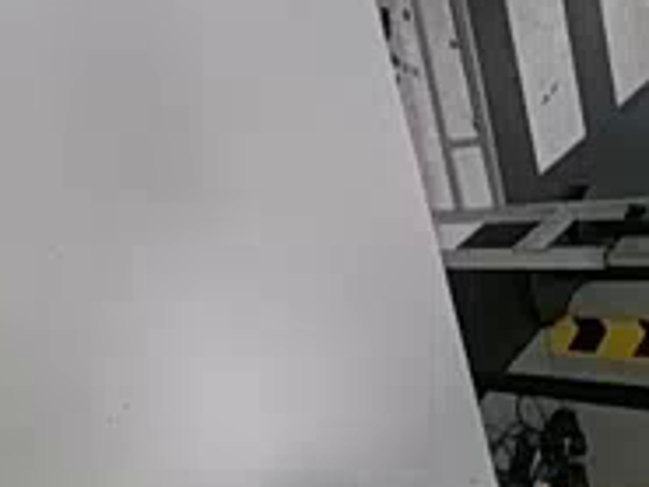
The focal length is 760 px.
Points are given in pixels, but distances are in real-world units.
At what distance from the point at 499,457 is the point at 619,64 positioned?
1.632m

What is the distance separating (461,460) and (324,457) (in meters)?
0.175

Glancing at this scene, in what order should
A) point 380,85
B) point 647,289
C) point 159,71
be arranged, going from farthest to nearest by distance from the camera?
point 647,289 > point 380,85 > point 159,71

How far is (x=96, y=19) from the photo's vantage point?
35.9cm

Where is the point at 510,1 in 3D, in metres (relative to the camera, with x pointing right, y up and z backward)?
(0.531, 0.720, -2.451)

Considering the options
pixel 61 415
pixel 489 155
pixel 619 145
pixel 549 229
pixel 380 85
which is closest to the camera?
pixel 61 415

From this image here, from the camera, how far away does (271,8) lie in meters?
0.462

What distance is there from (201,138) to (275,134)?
61 mm

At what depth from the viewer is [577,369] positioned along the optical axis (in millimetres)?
2579

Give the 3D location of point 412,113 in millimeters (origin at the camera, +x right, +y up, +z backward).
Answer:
(206, 326, -2018)

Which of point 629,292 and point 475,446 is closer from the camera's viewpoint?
point 475,446

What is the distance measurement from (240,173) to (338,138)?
0.317 feet

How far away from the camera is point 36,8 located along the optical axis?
13.11 inches

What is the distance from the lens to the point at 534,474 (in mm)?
2478

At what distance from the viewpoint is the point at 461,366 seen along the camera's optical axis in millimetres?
630

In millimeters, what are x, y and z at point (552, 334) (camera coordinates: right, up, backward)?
(711, -298, -2652)

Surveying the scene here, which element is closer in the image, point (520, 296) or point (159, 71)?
point (159, 71)

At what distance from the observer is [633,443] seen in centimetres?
263.3

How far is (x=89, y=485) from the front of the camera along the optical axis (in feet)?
1.143

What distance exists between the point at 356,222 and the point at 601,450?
2.448 meters

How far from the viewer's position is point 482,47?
2.298m

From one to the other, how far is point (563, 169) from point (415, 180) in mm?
2250

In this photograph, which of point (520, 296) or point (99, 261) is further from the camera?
point (520, 296)
